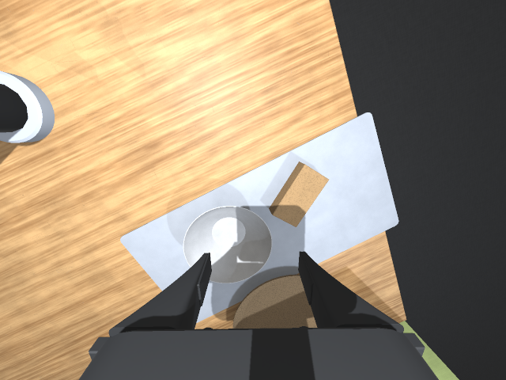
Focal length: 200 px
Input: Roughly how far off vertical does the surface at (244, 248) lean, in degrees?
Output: 45 degrees
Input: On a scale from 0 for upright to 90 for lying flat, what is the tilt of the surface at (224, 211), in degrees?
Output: 41 degrees
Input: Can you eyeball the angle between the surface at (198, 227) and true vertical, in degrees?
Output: 39 degrees
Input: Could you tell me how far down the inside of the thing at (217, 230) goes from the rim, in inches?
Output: 1.9 inches
